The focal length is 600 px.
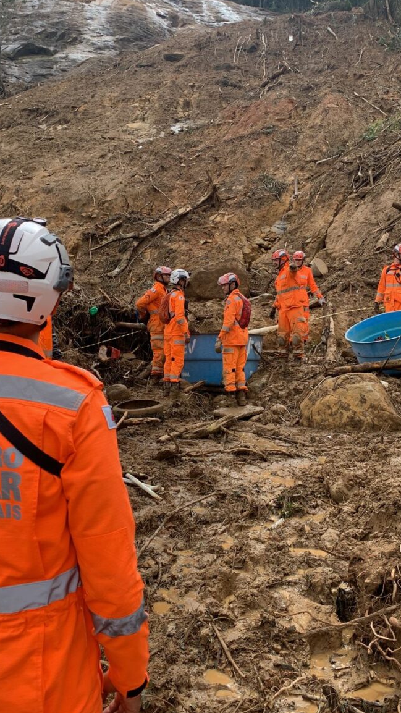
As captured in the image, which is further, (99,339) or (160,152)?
(160,152)

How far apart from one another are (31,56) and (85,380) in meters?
33.5

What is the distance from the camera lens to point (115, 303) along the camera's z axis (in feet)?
33.0

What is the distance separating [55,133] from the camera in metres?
21.2

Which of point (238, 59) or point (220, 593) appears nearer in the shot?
point (220, 593)

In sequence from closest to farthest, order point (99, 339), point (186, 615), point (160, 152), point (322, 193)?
point (186, 615) → point (99, 339) → point (322, 193) → point (160, 152)

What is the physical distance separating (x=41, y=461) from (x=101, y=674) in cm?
64

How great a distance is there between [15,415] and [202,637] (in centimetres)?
246

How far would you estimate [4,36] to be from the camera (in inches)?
1225

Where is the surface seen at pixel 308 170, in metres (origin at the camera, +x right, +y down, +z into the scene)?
(3.14, -5.44, 17.40)

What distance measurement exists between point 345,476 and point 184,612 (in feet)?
7.16

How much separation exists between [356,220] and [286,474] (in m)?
10.3

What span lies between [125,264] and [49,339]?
30.6 feet

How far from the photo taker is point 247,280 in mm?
12807

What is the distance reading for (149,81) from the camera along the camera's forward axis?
23.7m

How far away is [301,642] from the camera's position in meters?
3.31

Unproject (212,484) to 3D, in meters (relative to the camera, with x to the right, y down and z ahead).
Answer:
(0.11, 1.18, 5.58)

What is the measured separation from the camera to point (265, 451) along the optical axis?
20.9ft

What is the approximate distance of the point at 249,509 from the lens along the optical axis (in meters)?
4.92

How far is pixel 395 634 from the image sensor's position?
3.13m

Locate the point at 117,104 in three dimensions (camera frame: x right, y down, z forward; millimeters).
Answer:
(-3212, -9717, 22871)

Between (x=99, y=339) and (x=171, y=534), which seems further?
(x=99, y=339)

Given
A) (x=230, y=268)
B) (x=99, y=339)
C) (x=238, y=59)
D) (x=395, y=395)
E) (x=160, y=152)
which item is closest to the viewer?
(x=395, y=395)
